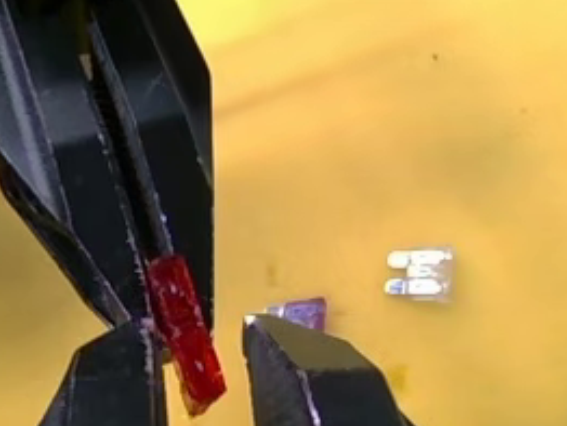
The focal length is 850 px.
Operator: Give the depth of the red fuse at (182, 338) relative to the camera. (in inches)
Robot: around 3.8in
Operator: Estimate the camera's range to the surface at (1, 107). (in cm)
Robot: around 12.1cm
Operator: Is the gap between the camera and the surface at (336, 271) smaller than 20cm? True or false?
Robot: false
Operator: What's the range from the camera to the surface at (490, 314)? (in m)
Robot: around 0.254m
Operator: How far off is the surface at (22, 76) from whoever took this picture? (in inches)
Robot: around 4.8in
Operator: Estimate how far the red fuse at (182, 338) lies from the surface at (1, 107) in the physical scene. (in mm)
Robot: around 50mm
